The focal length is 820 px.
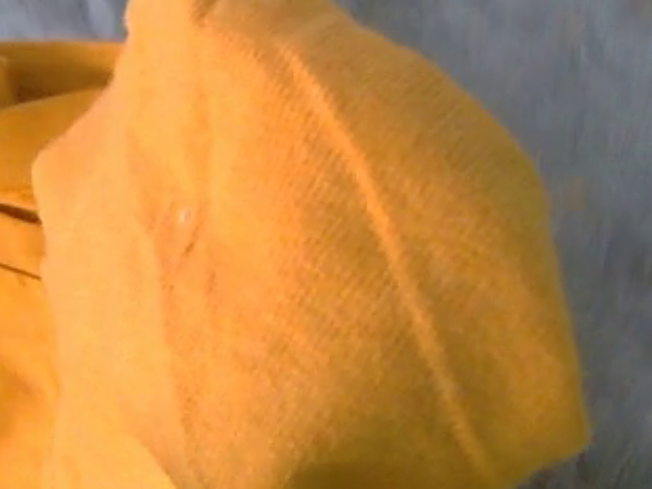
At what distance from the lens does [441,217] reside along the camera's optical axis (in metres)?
0.06

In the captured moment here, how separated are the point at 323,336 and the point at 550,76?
0.507ft

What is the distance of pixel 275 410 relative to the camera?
64 millimetres

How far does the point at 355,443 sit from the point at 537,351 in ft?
0.05

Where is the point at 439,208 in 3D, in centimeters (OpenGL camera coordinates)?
(0.8, 0.3, -6.2)

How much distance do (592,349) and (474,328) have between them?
132 millimetres

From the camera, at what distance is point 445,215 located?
0.204 feet

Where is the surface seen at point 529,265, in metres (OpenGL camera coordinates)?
(0.015, -0.002, -0.063)

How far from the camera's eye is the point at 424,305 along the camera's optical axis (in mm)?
62

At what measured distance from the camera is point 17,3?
13.35 inches

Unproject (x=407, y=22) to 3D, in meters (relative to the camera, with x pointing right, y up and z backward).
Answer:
(0.022, 0.061, -0.225)

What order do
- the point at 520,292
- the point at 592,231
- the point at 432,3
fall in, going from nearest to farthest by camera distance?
the point at 520,292, the point at 592,231, the point at 432,3

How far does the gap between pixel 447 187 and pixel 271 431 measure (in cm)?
2.3

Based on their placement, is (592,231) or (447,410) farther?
(592,231)

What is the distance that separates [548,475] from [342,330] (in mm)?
139

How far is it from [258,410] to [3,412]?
16.7 centimetres

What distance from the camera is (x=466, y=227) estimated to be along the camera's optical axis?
2.44 inches

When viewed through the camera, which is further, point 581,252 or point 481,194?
point 581,252

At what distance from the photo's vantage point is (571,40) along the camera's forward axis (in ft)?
0.65

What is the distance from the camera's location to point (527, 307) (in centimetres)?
6.2

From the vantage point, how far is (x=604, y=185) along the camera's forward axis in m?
0.19

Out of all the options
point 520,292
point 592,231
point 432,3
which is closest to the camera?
point 520,292

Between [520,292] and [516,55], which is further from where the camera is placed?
[516,55]
